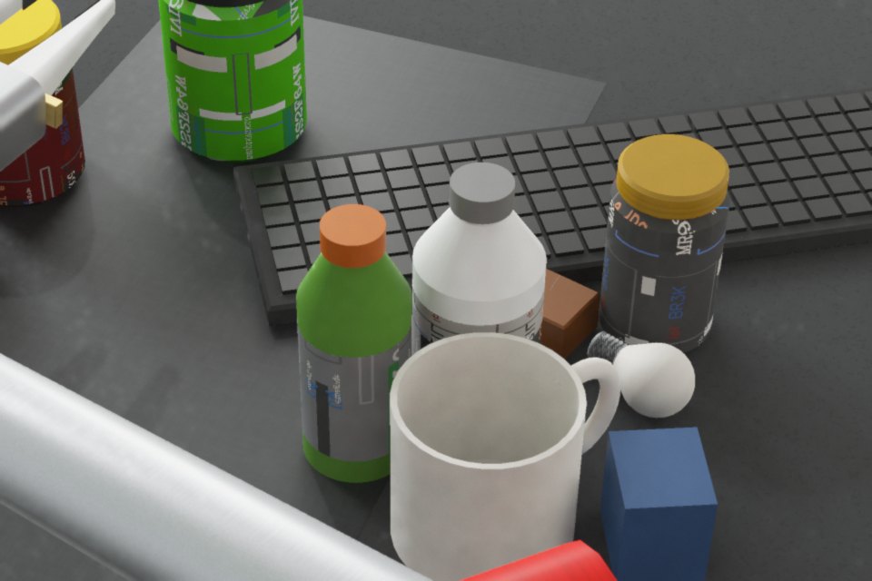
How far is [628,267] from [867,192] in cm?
20.1

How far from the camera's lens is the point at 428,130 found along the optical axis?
1131 mm

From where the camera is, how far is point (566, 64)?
118.8 centimetres

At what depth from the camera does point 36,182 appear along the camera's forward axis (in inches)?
41.46

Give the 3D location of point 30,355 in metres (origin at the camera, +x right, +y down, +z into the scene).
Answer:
(-0.213, 0.034, 0.973)

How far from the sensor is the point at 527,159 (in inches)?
42.56

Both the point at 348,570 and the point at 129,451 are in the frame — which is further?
the point at 129,451

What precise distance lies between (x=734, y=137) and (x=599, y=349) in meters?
0.216

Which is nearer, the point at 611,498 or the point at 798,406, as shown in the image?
the point at 611,498

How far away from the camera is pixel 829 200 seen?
1056 millimetres

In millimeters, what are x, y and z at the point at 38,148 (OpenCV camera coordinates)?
(-223, -80, 1040)

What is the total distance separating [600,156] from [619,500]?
301mm

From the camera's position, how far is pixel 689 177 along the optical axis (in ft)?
3.013

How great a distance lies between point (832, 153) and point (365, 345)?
0.376 meters

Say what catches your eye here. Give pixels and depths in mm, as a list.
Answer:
- bottle (351,346): 847 mm
- jar (664,242): 921 mm

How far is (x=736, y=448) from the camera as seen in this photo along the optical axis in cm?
92.9

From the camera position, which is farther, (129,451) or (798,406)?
(798,406)

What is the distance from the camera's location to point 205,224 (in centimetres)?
105.8
